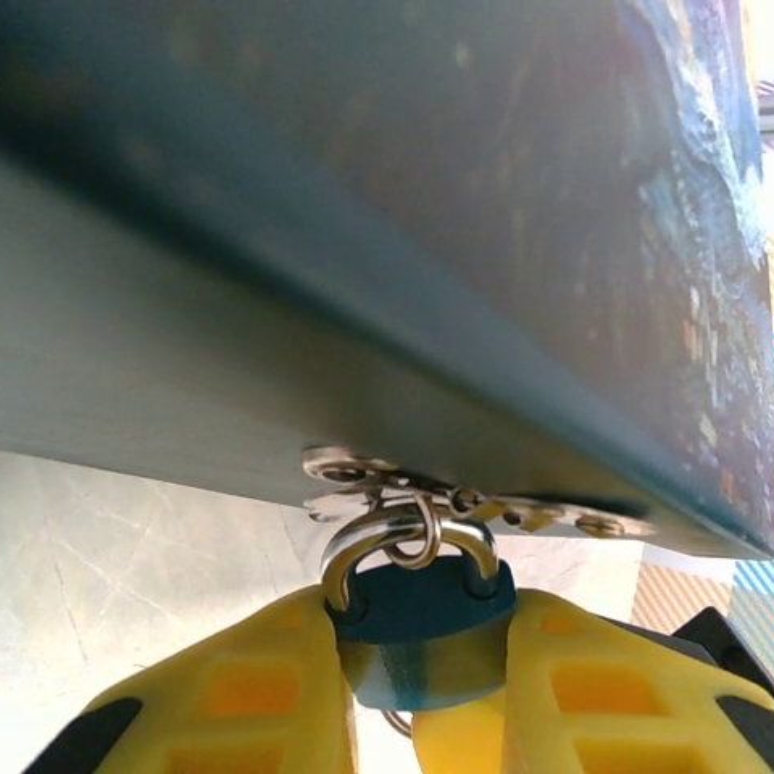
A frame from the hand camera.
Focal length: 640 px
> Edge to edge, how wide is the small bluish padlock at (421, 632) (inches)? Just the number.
0.9
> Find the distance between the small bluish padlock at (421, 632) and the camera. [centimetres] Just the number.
7.7
